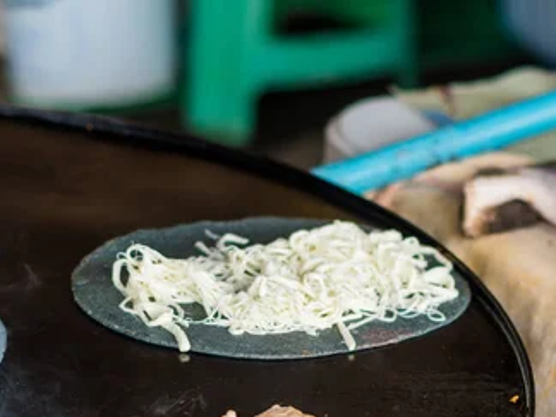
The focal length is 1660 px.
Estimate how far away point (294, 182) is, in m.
1.046
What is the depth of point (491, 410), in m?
0.822
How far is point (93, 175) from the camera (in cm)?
105.9
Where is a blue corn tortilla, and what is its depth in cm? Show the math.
Position in the image: (220, 337)
Opposite edges: (72, 278), (450, 323)
Size in the image = √((450 - 72)² + (323 - 278)²) = 381 px
Real size ≈ 20.3 cm
Depth = focal length · real size / size in the image = 1660 · 20.3 / 381 = 88.4 cm
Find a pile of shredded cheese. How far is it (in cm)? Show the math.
Position in the image: (287, 284)
Opposite edges: (119, 290), (452, 277)
Size in the image = √((452 - 119)² + (290 - 277)²) = 333 px
Real size ≈ 18.1 cm
Depth = focal length · real size / size in the image = 1660 · 18.1 / 333 = 90.2 cm
